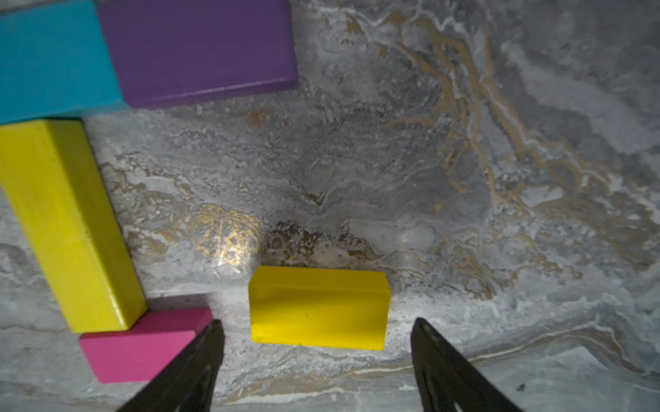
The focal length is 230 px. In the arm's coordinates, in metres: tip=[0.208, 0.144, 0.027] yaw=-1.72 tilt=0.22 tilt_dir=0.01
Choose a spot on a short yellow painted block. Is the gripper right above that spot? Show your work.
Short yellow painted block: pixel (317, 307)
Spot straight below the gripper: (322, 320)
Offset right in the picture ~ -0.002 m
Offset up in the picture ~ 0.007 m
Picture right, in the arm's axes = (cos(yaw), sin(yaw)) = (cos(-1.72), sin(-1.72)) = (-0.149, -0.989)
Picture up, in the arm's axes = (-sin(yaw), cos(yaw)) = (0.989, -0.149)
Move = offset right * picture right + offset up * picture up = -0.002 * (-0.149, -0.989) + 0.007 * (0.989, -0.149) = (0.007, 0.001) m
Target = tip + move = (0.208, 0.144) + (0.007, 0.001) = (0.215, 0.145) m
Distance to move = sqrt(0.007**2 + 0.001**2) = 0.007 m
Lined up (within 0.02 m)? 0.007 < 0.02, so yes
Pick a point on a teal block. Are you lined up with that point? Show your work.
Teal block: pixel (53, 60)
Spot straight below the gripper: (322, 320)
Offset right in the picture ~ -0.094 m
Offset up in the picture ~ 0.097 m
Picture right, in the arm's axes = (cos(yaw), sin(yaw)) = (cos(-1.72), sin(-1.72)) = (-0.149, -0.989)
Picture up, in the arm's axes = (-sin(yaw), cos(yaw)) = (0.989, -0.149)
Move = offset right * picture right + offset up * picture up = -0.094 * (-0.149, -0.989) + 0.097 * (0.989, -0.149) = (0.110, 0.079) m
Target = tip + move = (0.208, 0.144) + (0.110, 0.079) = (0.318, 0.223) m
Distance to move = sqrt(0.110**2 + 0.079**2) = 0.135 m
Lined up (within 0.02 m)? 0.135 >= 0.02, so no
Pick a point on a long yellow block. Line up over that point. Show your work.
Long yellow block: pixel (67, 221)
Spot straight below the gripper: (322, 320)
Offset right in the picture ~ -0.106 m
Offset up in the picture ~ 0.041 m
Picture right, in the arm's axes = (cos(yaw), sin(yaw)) = (cos(-1.72), sin(-1.72)) = (-0.149, -0.989)
Picture up, in the arm's axes = (-sin(yaw), cos(yaw)) = (0.989, -0.149)
Move = offset right * picture right + offset up * picture up = -0.106 * (-0.149, -0.989) + 0.041 * (0.989, -0.149) = (0.056, 0.099) m
Target = tip + move = (0.208, 0.144) + (0.056, 0.099) = (0.264, 0.243) m
Distance to move = sqrt(0.056**2 + 0.099**2) = 0.114 m
Lined up already (within 0.02 m)? 0.114 >= 0.02, so no
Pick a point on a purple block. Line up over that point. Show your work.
Purple block: pixel (199, 49)
Spot straight below the gripper: (322, 320)
Offset right in the picture ~ -0.042 m
Offset up in the picture ~ 0.100 m
Picture right, in the arm's axes = (cos(yaw), sin(yaw)) = (cos(-1.72), sin(-1.72)) = (-0.149, -0.989)
Picture up, in the arm's axes = (-sin(yaw), cos(yaw)) = (0.989, -0.149)
Move = offset right * picture right + offset up * picture up = -0.042 * (-0.149, -0.989) + 0.100 * (0.989, -0.149) = (0.105, 0.027) m
Target = tip + move = (0.208, 0.144) + (0.105, 0.027) = (0.313, 0.171) m
Distance to move = sqrt(0.105**2 + 0.027**2) = 0.108 m
Lined up already (within 0.02 m)? 0.108 >= 0.02, so no
